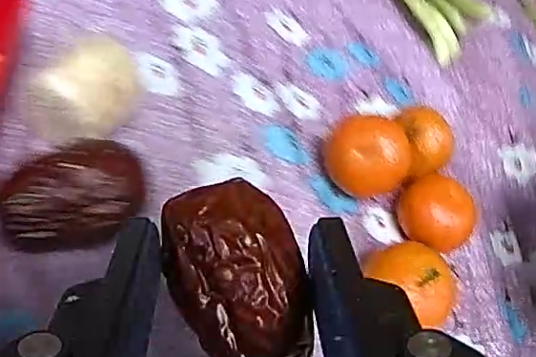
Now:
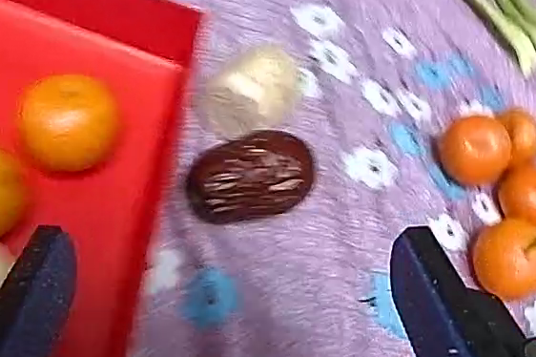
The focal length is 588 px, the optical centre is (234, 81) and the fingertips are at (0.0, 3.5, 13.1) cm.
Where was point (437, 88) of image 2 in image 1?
[330, 81]
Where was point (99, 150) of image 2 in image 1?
out of view
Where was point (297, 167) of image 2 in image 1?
[120, 186]
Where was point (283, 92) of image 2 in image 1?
[114, 93]
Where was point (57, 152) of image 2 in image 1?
out of view
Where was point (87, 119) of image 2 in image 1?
out of view
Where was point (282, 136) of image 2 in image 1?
[106, 148]
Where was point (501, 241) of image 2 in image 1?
[391, 269]
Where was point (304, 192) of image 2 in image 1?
[129, 216]
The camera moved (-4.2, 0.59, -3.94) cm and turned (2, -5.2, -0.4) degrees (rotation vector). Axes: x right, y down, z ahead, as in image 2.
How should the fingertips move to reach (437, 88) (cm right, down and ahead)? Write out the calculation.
Same point in image 1: (330, 81)
Lens distortion: too large to triangulate
Estimated depth ~ 31.0 cm
Right of the camera ~ 11.1 cm
Down from the camera ~ 0.4 cm
Offset = (right, down, depth) - fingertips = (11.1, 0.4, 31.0) - (0.0, 3.5, 13.1) = (11.1, -3.1, 17.9) cm
Would closing now pinch that exact spot? no
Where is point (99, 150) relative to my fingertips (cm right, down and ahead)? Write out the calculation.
Same point in image 1: out of view, so can't triangulate
Estimated depth ~ 19.6 cm
Right of the camera = (x - centre x) * depth / focal length = (99 - 234) * 19.6 / 588 = -4.5 cm
Down from the camera = (y - centre y) * depth / focal length = (150 - 81) * 19.6 / 588 = 2.3 cm
Offset = (right, down, depth) - fingertips = (-4.5, 2.3, 19.6) - (0.0, 3.5, 13.1) = (-4.5, -1.2, 6.5) cm
Would closing now pinch that exact spot? no
